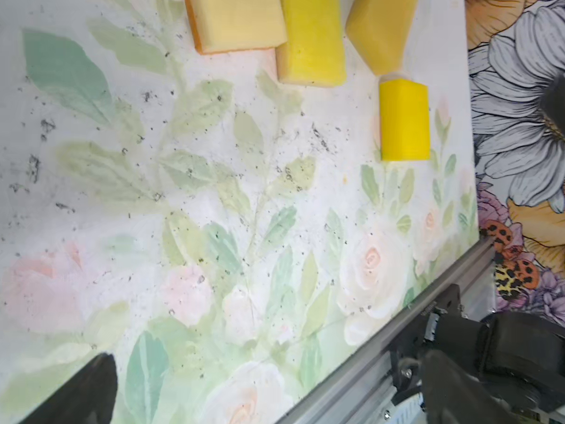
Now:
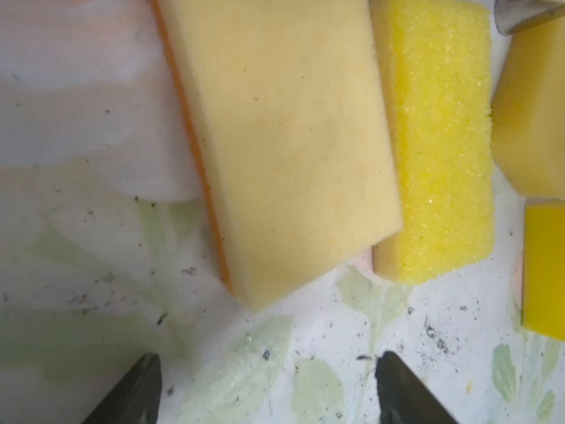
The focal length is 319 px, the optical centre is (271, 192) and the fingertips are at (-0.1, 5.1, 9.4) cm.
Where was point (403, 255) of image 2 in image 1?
[290, 59]
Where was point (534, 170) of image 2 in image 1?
[374, 49]
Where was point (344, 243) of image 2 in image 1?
[255, 34]
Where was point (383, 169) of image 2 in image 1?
[275, 4]
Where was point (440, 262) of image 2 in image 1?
[312, 72]
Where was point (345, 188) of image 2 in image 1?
[255, 6]
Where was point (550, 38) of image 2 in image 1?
out of view
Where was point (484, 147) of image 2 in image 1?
[337, 20]
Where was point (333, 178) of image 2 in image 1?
out of view
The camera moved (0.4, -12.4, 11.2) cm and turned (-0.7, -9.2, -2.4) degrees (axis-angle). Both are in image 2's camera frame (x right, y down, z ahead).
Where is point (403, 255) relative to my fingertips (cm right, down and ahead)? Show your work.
In image 1: (290, 59)
Lens distortion: small, but non-square pixels can throw off triangulation
Estimated depth ~ 13.5 cm
Right of the camera ~ 5.6 cm
Down from the camera ~ 2.5 cm
From the fingertips = (right, down, depth) - fingertips = (5.6, 2.5, 13.5) - (-0.1, 5.1, 9.4) = (5.7, -2.6, 4.1) cm
Between the fingers? no
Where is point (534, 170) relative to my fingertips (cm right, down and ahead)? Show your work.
In image 1: (374, 49)
Lens distortion: small, but non-square pixels can throw off triangulation
Estimated depth ~ 19.6 cm
Right of the camera = (x - centre x) * depth / focal length = (534 - 271) * 19.6 / 319 = 16.2 cm
Down from the camera = (y - centre y) * depth / focal length = (170 - 192) * 19.6 / 319 = -1.4 cm
From the fingertips = (right, down, depth) - fingertips = (16.2, -1.4, 19.6) - (-0.1, 5.1, 9.4) = (16.3, -6.5, 10.2) cm
Between the fingers? no
